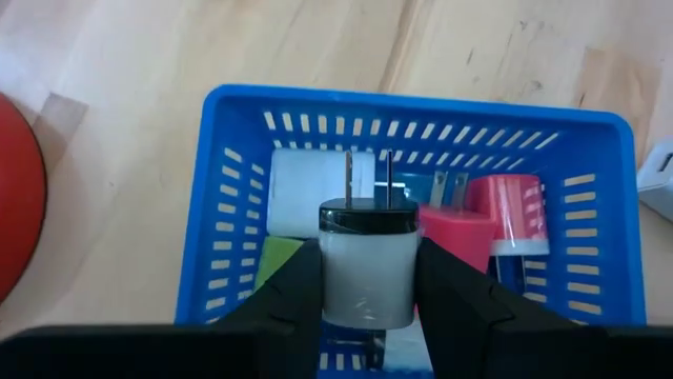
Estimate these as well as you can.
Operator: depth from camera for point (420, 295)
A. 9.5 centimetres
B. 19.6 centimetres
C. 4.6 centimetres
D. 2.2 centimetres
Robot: A.
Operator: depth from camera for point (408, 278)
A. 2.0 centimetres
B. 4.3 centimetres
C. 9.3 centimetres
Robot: C.
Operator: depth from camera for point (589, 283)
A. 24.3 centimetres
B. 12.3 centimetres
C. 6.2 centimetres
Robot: B.
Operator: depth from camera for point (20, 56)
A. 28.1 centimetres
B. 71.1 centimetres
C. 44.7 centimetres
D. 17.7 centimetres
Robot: D.
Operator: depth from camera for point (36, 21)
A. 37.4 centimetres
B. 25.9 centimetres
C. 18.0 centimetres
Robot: C.
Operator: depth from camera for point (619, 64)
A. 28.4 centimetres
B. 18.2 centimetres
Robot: B.
